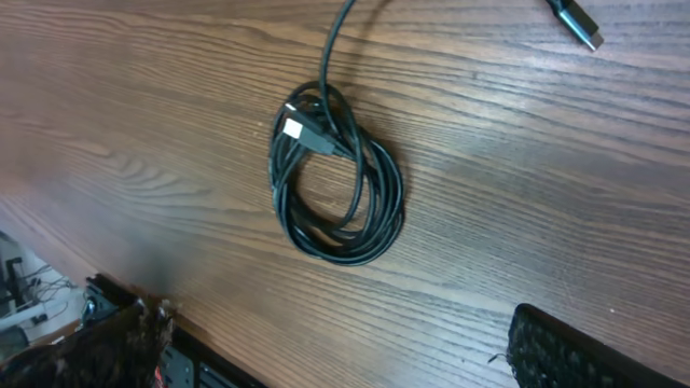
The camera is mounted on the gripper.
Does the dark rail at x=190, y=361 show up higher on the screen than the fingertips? no
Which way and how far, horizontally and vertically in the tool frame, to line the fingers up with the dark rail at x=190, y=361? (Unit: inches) left 7.1 in, down 11.0 in
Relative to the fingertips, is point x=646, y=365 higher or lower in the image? lower
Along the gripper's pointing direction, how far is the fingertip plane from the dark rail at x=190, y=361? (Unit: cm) approx. 21.6 cm
